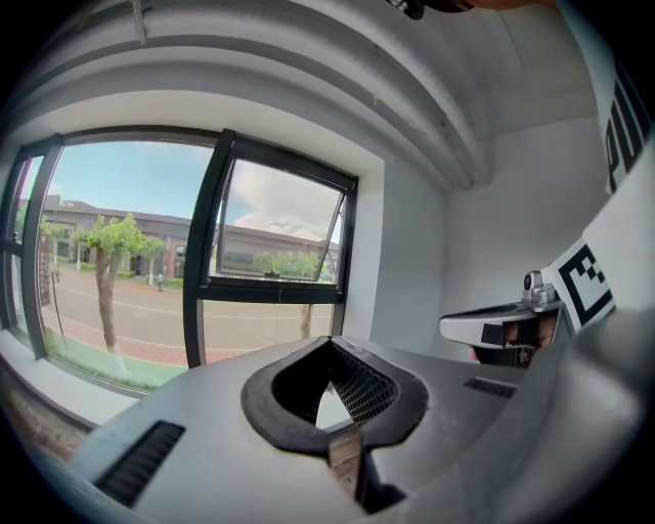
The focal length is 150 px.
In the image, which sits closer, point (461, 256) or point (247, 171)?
point (247, 171)

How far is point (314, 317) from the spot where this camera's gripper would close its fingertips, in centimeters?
103.8

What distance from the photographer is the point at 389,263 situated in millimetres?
869

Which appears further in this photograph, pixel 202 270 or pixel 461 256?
pixel 461 256

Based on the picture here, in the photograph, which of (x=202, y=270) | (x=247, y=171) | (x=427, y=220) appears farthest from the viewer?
(x=427, y=220)

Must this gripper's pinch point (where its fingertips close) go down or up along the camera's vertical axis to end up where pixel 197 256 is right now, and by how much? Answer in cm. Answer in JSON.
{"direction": "up", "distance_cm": 8.1}

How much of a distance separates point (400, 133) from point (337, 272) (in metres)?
1.05

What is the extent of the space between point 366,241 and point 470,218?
118.7 cm

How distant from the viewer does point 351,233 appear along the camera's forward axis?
3.474ft

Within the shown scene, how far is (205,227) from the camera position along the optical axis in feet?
2.04

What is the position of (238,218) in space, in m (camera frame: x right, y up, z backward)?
(-0.577, 0.283, -0.897)

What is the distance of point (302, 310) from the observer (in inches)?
40.49

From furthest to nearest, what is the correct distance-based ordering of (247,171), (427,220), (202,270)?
(427,220) → (247,171) → (202,270)

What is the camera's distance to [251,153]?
72.7 centimetres

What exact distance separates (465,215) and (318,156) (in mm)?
1464

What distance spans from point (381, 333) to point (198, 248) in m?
1.09

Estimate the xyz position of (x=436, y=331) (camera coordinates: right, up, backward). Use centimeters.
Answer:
(108.4, -69.3, -129.5)

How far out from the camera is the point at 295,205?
1.05m

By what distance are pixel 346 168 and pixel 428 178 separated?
81.1 cm

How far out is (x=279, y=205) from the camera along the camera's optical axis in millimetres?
1004

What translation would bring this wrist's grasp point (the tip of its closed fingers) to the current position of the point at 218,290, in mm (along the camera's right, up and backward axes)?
(-565, -88, -571)

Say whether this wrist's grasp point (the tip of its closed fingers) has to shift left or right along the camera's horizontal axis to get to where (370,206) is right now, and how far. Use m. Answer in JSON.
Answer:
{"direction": "right", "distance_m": 0.262}

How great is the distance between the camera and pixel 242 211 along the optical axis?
0.90 metres

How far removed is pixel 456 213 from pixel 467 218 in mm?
124

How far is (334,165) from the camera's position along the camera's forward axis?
97.4 cm

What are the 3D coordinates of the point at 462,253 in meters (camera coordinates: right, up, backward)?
(1.282, 0.086, -1.214)

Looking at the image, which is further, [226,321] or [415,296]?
[415,296]
